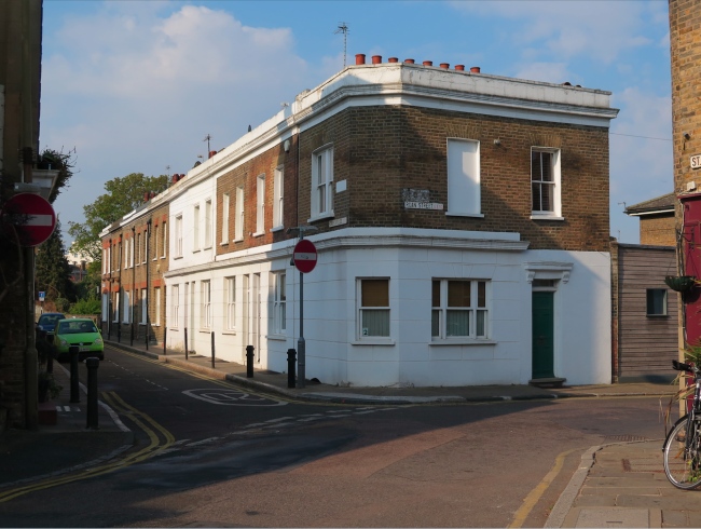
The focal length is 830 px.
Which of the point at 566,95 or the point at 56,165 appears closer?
the point at 56,165

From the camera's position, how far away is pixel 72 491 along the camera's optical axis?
868 cm

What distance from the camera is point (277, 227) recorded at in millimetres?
24984

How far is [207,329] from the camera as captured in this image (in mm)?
32344

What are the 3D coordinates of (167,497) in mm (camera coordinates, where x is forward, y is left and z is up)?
(8312, 1838, -2337)

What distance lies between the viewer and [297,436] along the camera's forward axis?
12461 mm

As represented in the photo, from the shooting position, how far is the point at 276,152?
2566 cm

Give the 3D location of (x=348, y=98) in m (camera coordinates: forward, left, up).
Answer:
(20.64, 0.04, 4.13)

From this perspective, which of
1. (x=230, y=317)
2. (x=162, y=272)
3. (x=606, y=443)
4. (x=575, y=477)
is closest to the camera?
(x=575, y=477)

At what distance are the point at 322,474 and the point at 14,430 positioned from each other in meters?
5.33

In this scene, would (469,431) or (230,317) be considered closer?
(469,431)

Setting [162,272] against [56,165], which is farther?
[162,272]

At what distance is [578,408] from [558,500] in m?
8.72

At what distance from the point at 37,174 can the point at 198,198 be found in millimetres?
20860

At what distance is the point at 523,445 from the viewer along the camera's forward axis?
11.6 metres

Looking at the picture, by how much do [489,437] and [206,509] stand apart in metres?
5.60

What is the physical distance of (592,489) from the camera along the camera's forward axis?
8.20 meters

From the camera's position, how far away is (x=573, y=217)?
22438mm

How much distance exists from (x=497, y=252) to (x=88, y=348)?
16025 mm

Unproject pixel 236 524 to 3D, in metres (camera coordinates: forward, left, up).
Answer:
(7.24, 1.00, -2.27)

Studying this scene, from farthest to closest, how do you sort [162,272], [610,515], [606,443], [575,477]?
[162,272]
[606,443]
[575,477]
[610,515]

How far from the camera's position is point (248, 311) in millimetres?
27766

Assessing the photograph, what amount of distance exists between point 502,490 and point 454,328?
12.3 metres
